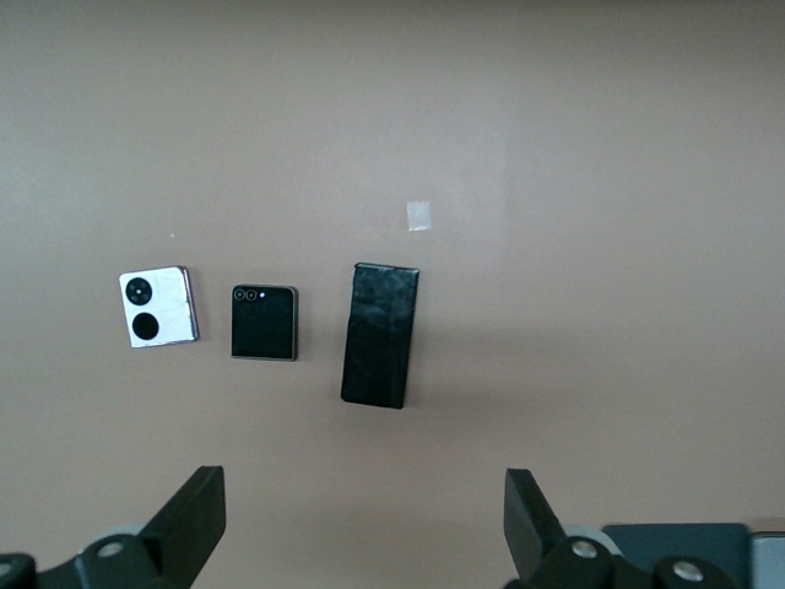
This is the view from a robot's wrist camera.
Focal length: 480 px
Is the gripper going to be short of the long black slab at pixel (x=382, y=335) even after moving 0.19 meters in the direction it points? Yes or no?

Yes

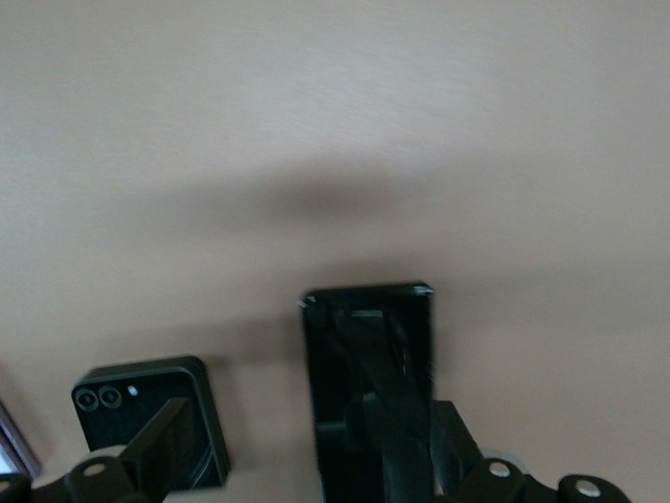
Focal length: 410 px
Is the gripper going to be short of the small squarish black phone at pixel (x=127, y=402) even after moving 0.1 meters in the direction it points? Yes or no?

No

